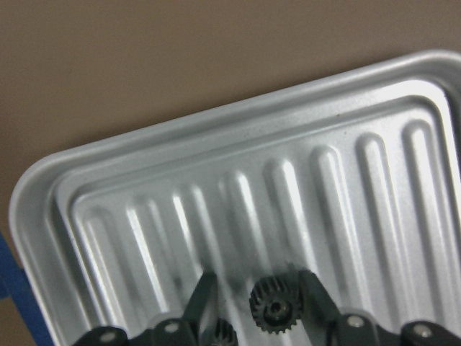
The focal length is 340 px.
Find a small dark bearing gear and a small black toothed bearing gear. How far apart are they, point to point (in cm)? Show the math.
Small dark bearing gear: at (223, 327), depth: about 11.1 cm
Small black toothed bearing gear: at (274, 302), depth: about 12.8 cm
Difference across the image: about 1.9 cm
Depth difference = 12.8 - 11.1 = 1.7 cm
Total distance = sqrt(difference across the image^2 + depth difference^2) = sqrt(1.9^2 + 1.7^2) = 2.5 cm
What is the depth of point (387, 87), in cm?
14.0
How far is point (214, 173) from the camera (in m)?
0.143
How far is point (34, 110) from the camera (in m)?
0.140
